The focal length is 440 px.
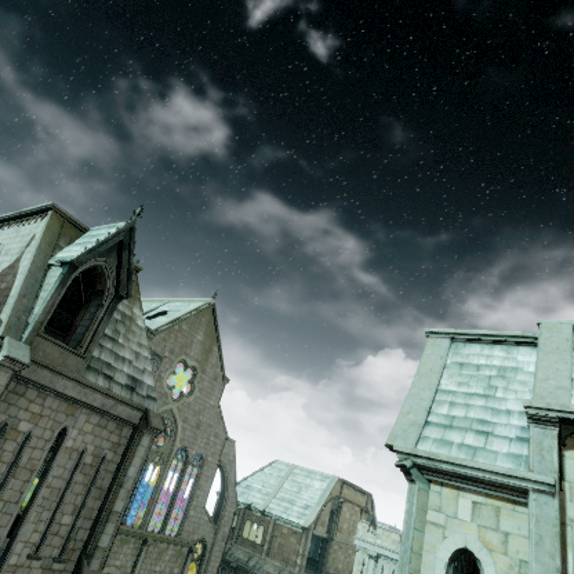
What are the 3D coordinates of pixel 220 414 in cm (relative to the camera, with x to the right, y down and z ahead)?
(-692, 1252, 4525)

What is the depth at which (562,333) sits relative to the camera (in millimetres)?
12687

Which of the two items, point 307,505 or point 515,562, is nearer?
point 515,562

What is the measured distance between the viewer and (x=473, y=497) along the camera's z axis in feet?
37.6

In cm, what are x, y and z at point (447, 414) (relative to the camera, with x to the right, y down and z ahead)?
(443, 349, 1308)

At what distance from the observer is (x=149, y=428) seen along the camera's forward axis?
18.4 meters

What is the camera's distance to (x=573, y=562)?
1001cm

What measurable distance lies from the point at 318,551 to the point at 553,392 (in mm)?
64310

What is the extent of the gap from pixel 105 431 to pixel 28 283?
6.52 meters

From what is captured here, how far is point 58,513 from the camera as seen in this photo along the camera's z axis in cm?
1614

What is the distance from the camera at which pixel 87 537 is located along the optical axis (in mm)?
17059

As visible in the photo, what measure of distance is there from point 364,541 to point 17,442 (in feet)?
141

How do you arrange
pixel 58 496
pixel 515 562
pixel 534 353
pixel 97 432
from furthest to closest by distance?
pixel 97 432, pixel 58 496, pixel 534 353, pixel 515 562

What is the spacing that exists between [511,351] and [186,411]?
33171 millimetres

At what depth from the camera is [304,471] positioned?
5699 cm

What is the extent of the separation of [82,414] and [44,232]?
24.0 feet

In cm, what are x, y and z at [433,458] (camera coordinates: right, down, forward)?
(361, 422, 1178)

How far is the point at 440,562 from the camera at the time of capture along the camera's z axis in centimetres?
1116

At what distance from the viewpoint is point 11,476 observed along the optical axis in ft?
48.5

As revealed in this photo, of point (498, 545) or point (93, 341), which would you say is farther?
point (93, 341)

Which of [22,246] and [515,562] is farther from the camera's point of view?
[22,246]

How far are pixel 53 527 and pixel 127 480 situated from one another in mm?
2869

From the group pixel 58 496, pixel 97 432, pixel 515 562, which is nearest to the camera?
pixel 515 562
